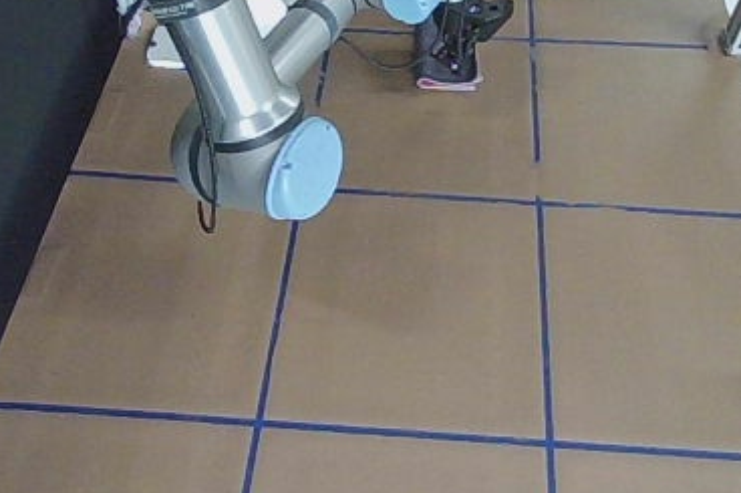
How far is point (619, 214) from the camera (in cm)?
122.5
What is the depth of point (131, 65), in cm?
141.6
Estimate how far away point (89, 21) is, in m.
1.51
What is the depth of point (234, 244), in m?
1.19
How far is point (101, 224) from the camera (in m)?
1.21
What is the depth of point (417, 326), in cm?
110.1
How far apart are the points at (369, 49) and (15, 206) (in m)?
0.70
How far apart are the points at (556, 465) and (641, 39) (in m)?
0.87
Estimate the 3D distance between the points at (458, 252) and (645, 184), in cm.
35.2
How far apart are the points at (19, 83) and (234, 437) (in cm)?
71.9
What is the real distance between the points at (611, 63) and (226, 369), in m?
0.90
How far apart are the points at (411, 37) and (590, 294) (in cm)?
63.2
